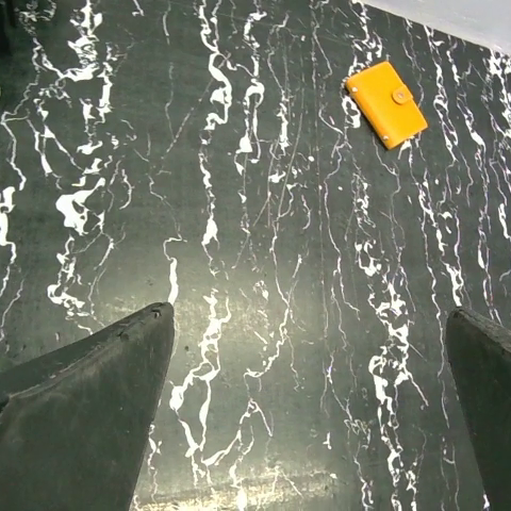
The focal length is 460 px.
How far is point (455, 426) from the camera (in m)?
0.544
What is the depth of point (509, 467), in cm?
10.3
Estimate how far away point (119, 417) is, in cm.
11.0
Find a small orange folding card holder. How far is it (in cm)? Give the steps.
Position in the image: (381, 95)
Opposite edges: (364, 69), (409, 137)
Apparent span = √((409 - 364)² + (137 - 69)²) = 82 px
Actual span ≈ 10.3 cm
Distance from the camera = focal length · actual span / apparent span = 460 · 10.3 / 82 = 57.8 cm
